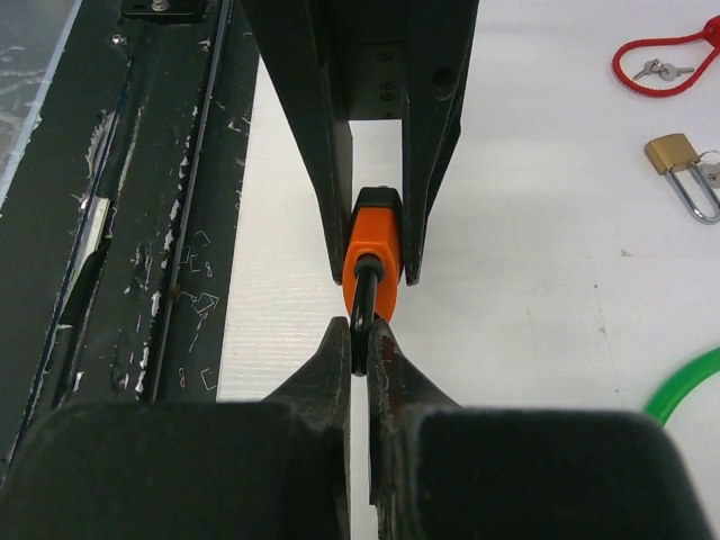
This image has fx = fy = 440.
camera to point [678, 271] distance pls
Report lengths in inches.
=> 11.5 inches
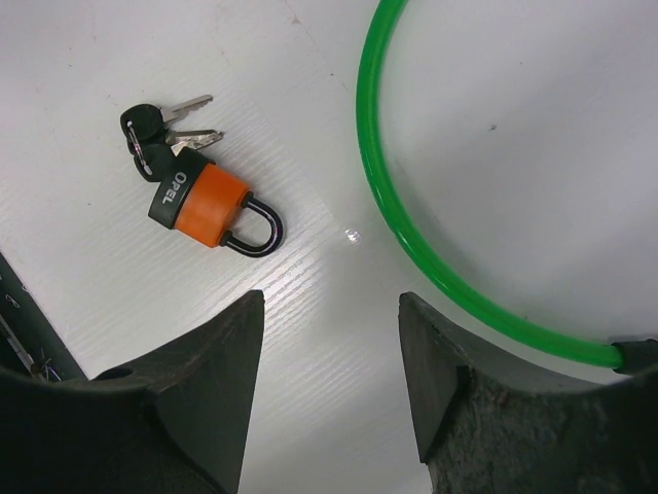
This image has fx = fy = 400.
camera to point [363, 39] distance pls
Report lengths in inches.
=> 9.0 inches
